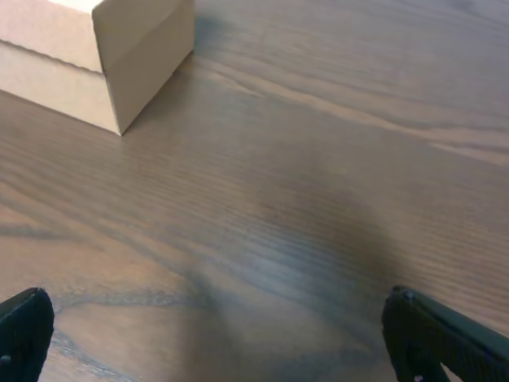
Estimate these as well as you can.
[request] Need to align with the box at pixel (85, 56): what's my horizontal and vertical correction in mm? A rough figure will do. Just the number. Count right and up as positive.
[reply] (-80, 58)
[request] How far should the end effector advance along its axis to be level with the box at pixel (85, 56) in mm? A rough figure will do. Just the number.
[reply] 154
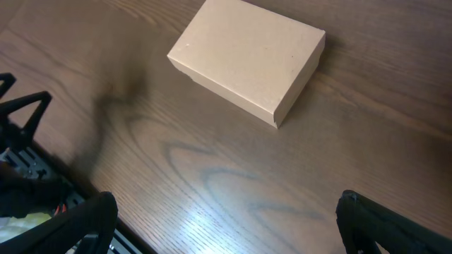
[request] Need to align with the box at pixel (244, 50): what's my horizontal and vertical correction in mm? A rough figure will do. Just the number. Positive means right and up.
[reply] (27, 33)
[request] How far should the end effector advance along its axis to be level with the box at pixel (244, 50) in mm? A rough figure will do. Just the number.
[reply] 272
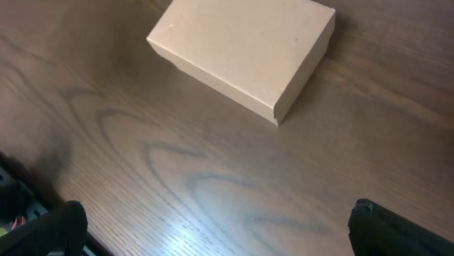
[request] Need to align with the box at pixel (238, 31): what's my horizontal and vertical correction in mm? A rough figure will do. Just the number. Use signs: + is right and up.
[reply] (27, 33)
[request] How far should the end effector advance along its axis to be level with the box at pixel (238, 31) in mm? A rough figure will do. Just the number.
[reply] 273
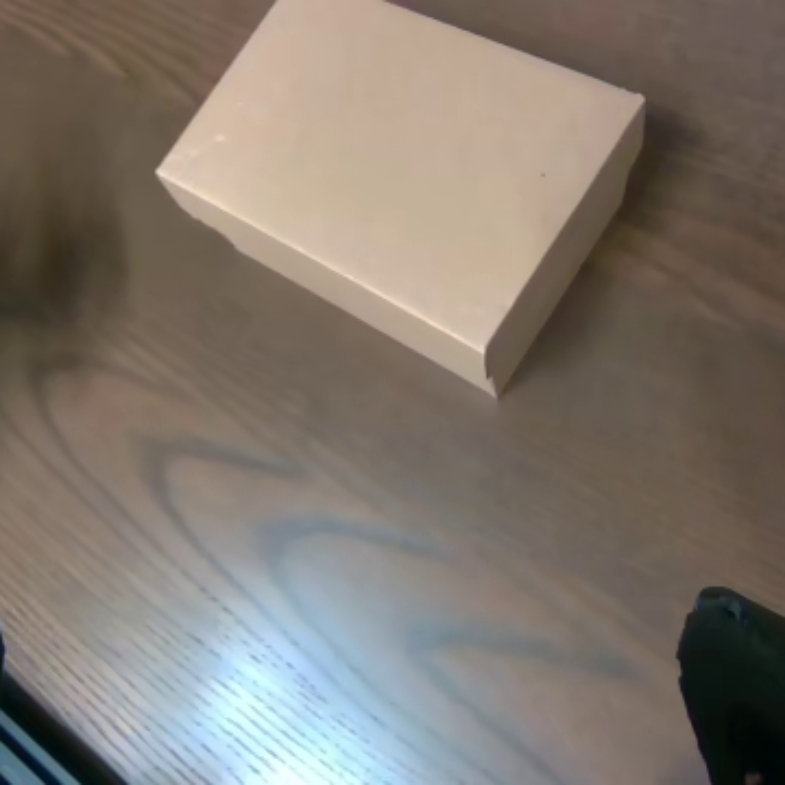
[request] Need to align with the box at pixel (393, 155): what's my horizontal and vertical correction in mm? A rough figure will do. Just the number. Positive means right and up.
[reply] (27, 33)
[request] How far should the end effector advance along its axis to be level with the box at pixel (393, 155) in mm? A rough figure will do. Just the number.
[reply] 273
